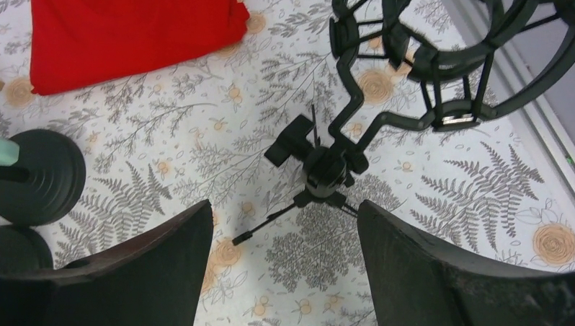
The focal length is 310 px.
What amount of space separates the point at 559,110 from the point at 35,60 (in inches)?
22.90

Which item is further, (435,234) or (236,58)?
(236,58)

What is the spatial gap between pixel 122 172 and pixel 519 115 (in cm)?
44.1

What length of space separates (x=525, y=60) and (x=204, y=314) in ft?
1.443

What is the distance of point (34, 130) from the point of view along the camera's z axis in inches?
14.01

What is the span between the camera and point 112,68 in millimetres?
357

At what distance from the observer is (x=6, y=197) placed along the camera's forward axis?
343 millimetres

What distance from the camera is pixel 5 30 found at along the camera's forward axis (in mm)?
399

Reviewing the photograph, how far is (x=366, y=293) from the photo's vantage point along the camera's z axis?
12.28 inches

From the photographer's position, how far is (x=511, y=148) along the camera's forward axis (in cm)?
32.2

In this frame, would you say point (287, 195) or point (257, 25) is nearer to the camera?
point (287, 195)

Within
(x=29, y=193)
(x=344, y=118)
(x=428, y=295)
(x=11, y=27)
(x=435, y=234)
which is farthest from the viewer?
(x=11, y=27)

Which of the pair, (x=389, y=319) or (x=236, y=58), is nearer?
(x=389, y=319)

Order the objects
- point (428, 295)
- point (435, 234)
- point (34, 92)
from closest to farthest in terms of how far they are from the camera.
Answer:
point (428, 295), point (435, 234), point (34, 92)

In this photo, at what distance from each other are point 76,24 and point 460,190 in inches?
18.60

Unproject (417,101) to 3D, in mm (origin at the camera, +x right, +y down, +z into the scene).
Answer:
(141, -67, 339)

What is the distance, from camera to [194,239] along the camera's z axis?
0.119m

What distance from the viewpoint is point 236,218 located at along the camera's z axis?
335 millimetres

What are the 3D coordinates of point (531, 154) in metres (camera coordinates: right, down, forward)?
(0.253, -0.009, 0.321)

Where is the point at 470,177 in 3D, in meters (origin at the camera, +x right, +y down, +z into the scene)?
(0.190, 0.015, 0.321)

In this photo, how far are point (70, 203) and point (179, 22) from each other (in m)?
0.237

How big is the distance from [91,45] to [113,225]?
210mm

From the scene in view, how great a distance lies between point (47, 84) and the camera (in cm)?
35.7
